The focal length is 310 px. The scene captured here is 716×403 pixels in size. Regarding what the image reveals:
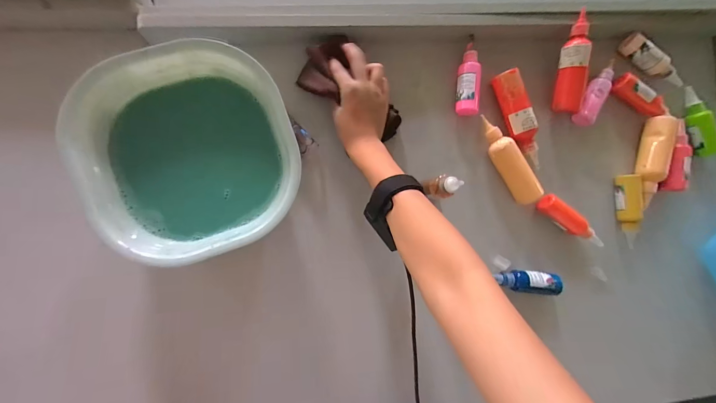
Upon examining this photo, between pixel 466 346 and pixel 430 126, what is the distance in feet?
1.105

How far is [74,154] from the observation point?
0.346 m

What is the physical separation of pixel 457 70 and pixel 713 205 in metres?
0.504

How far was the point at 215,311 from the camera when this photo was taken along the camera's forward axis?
44.5 cm

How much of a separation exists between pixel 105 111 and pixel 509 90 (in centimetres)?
52.1

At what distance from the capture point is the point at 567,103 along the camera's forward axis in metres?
0.470

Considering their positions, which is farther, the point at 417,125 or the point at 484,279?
the point at 417,125

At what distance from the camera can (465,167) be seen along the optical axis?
468 millimetres

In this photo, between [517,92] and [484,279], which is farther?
[517,92]

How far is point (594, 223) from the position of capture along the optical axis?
0.500m

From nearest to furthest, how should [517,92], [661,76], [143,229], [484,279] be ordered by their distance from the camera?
[484,279] < [143,229] < [517,92] < [661,76]

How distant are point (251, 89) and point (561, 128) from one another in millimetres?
463

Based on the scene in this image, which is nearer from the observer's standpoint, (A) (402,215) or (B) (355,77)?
(A) (402,215)

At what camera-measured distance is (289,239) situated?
0.465m

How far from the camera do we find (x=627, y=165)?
0.502m

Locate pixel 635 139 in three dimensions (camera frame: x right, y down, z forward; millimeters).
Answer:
(444, -99, 503)

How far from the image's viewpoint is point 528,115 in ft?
1.477

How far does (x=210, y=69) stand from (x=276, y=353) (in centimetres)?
39.4

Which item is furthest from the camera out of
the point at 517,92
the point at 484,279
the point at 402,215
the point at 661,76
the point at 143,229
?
the point at 661,76

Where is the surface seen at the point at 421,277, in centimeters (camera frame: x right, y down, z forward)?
(5.9, 7.1, 29.5)

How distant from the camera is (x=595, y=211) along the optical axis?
0.500m

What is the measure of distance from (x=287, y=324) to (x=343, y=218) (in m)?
0.178

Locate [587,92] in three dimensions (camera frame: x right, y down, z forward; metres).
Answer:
(0.351, -0.166, 0.480)
